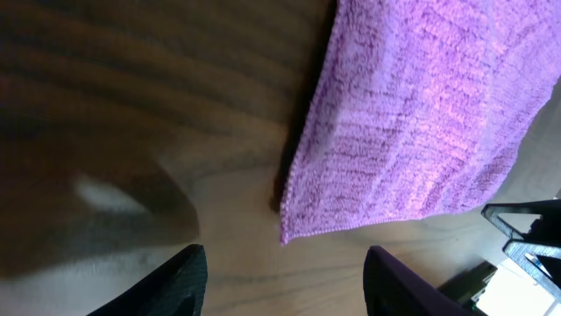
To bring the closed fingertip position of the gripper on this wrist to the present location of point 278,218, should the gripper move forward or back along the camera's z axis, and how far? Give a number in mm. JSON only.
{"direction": "forward", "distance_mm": 32}

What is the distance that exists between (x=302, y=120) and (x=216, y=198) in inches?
1.71

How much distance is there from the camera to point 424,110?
142mm

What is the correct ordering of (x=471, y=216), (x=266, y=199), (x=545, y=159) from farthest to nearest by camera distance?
(x=545, y=159) > (x=471, y=216) > (x=266, y=199)

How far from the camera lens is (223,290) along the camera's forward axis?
12.8 centimetres

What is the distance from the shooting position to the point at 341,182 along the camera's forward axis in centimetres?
13.0

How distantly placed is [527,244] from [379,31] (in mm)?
260

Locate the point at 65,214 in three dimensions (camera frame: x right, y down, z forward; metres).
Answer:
(-0.058, 0.015, 0.075)

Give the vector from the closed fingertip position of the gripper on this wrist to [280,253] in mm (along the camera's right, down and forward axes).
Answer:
(0, 13, 46)

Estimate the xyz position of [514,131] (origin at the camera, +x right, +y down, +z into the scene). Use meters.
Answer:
(0.200, -0.024, 0.243)

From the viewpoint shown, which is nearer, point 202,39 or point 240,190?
point 202,39

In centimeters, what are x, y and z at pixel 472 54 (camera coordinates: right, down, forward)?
(8.6, -4.7, 12.9)

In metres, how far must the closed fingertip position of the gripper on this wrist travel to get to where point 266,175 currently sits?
0.032

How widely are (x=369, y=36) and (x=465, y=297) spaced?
0.462 meters

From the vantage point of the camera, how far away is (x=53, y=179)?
0.070 meters

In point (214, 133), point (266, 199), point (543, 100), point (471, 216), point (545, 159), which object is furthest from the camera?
point (545, 159)

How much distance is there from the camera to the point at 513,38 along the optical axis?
170 mm

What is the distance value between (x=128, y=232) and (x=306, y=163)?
65 millimetres

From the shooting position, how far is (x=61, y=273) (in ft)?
0.267

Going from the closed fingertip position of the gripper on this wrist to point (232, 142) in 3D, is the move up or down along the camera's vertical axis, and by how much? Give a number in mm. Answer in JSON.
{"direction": "up", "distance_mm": 39}

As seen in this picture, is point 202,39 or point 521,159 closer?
point 202,39

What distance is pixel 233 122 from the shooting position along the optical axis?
9.3cm

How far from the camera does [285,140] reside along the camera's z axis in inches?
4.30

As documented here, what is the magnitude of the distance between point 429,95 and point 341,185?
0.210 feet

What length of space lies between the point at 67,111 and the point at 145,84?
0.018m

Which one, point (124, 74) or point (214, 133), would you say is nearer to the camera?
point (124, 74)

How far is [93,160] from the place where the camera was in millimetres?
73
